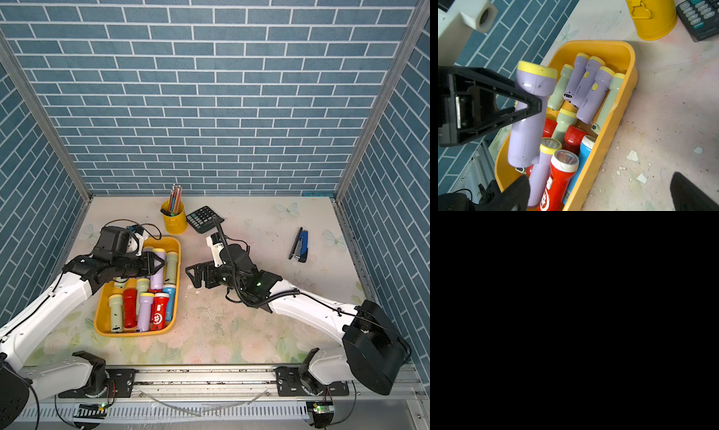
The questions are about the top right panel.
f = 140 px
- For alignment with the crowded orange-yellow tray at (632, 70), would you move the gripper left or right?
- Going by the photo, right.
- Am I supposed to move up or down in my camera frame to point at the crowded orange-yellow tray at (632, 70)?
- Go up to aim at the crowded orange-yellow tray at (632, 70).
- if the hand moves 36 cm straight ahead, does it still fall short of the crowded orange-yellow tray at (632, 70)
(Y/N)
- N
